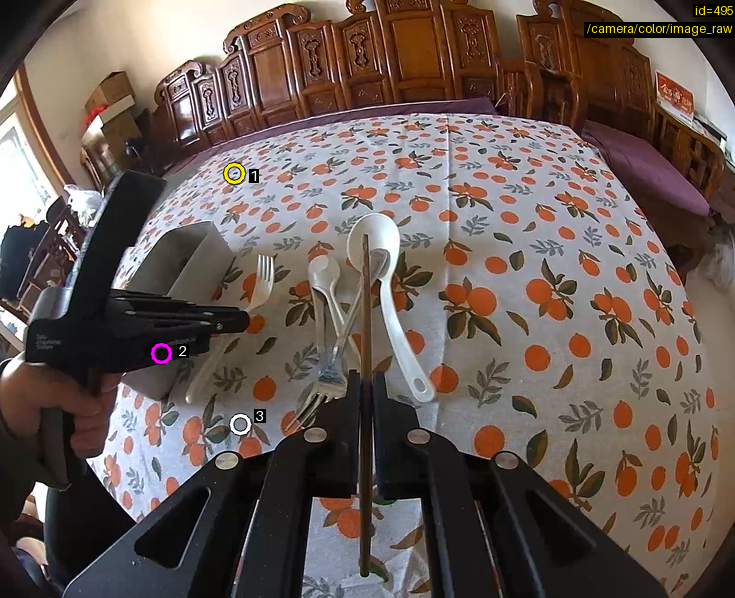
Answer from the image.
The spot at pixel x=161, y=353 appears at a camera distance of 0.12 meters.
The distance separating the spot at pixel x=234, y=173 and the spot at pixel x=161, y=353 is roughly 0.55 meters.
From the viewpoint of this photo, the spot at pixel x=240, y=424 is 0.19 meters away.
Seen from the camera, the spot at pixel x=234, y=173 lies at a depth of 0.52 meters.
